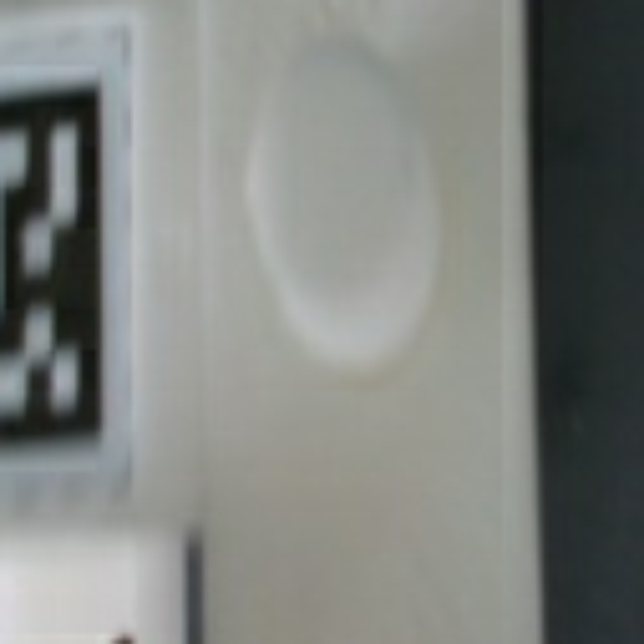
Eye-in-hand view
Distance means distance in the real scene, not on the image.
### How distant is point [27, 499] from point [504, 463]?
Approx. 4.5 cm

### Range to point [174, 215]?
Approx. 7.8 cm

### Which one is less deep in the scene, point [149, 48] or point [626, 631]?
Point [149, 48]

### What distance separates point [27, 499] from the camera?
Approx. 8.0 cm

